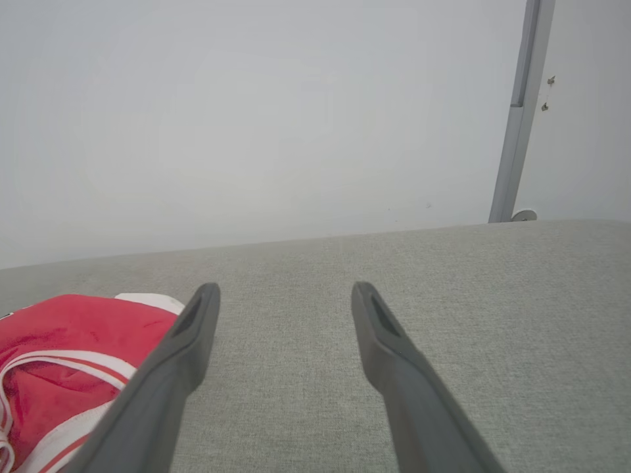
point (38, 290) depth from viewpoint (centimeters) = 40.4
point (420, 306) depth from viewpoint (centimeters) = 29.5
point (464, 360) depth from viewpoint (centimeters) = 24.4
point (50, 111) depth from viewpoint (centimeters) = 47.5
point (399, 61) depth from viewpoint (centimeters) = 46.7
